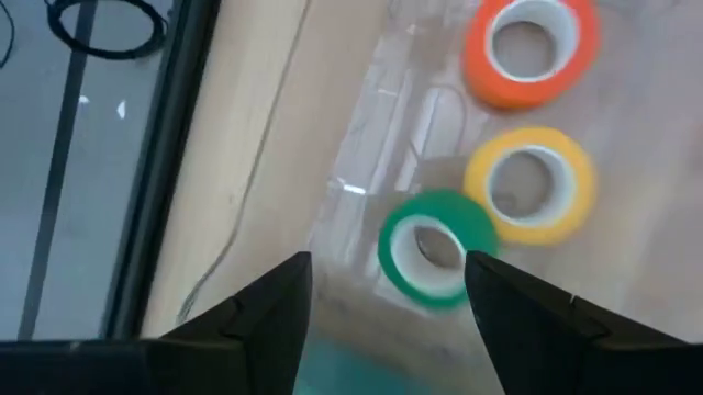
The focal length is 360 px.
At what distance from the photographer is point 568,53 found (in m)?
0.177

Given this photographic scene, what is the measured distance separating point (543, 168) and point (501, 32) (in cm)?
8.1

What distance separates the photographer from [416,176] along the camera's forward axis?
216 millimetres

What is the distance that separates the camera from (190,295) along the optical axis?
254mm

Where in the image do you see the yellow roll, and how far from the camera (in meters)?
(533, 183), 0.202 meters

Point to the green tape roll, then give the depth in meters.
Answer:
(434, 247), 0.210 meters

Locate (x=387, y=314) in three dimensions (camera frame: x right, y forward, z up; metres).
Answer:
(0.021, 0.223, -0.071)

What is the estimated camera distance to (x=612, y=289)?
0.640ft

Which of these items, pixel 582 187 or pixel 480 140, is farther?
pixel 480 140

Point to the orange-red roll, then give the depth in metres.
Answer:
(531,46), 0.198 metres

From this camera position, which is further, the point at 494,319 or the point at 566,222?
the point at 566,222

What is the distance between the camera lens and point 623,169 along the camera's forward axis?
19.1 centimetres

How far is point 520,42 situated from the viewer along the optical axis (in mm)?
200

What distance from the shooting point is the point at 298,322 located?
0.289 ft

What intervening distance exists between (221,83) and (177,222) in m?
0.103

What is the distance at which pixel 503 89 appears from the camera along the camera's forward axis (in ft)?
0.596

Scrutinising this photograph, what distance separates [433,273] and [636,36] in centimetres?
16.6

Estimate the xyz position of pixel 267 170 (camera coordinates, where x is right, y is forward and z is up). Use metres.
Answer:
(-0.058, 0.238, 0.020)

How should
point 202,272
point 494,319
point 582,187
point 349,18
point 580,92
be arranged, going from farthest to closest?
1. point 202,272
2. point 349,18
3. point 580,92
4. point 582,187
5. point 494,319

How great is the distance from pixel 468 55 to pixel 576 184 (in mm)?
85
